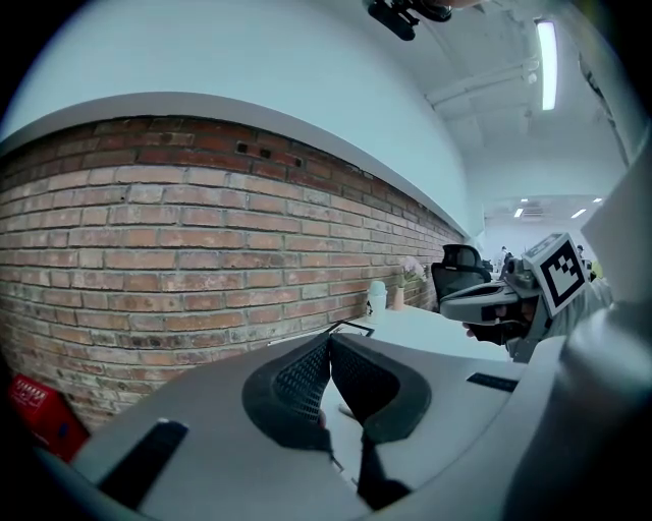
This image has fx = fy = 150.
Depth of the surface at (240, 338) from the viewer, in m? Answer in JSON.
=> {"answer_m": 0.409}
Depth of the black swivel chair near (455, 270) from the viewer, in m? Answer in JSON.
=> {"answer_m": 0.864}
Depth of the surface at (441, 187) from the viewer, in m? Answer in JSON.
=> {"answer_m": 0.936}
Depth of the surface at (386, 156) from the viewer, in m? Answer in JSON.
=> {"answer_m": 0.542}
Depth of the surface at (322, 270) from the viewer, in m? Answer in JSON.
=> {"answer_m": 0.566}
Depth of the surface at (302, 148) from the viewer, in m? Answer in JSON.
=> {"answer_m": 0.487}
